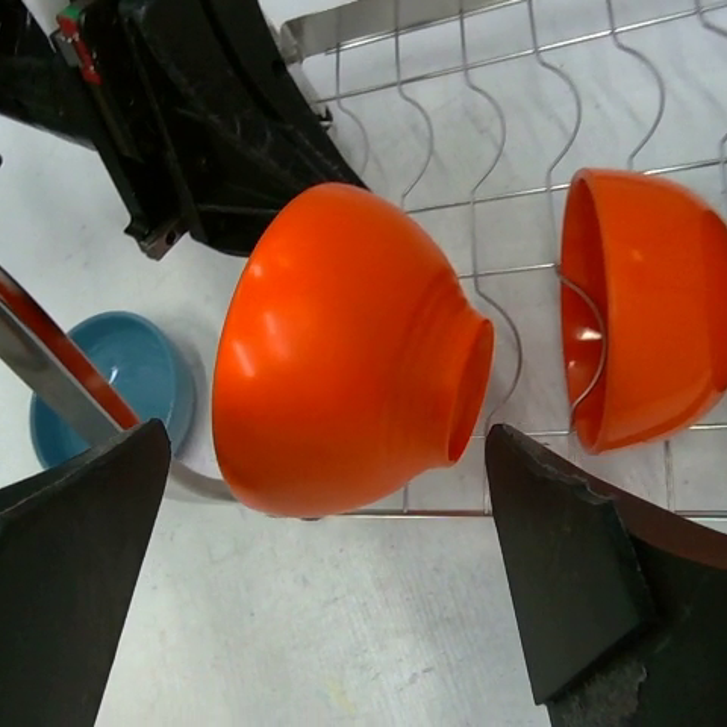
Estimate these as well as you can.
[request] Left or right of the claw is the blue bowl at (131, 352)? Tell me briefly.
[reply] left
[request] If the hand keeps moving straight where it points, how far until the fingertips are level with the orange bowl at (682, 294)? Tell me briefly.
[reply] 5.6 centimeters or so.
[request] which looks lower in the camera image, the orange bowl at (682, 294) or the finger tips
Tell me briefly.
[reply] The finger tips are lower in the camera image.
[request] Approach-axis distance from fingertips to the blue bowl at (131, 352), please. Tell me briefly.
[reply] 18.7 centimeters in the pointing direction.
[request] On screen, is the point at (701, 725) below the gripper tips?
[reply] Yes.
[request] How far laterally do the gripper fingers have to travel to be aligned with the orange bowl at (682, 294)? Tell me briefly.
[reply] 11.0 centimeters to the right, more or less.
